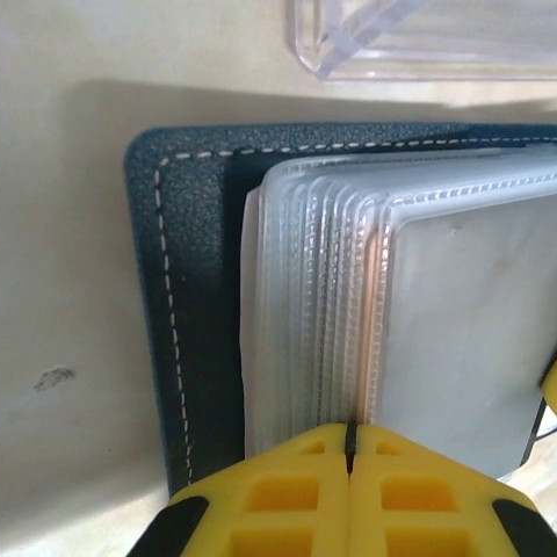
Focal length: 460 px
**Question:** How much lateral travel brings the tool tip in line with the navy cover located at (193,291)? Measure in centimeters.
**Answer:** 2.5 centimeters left

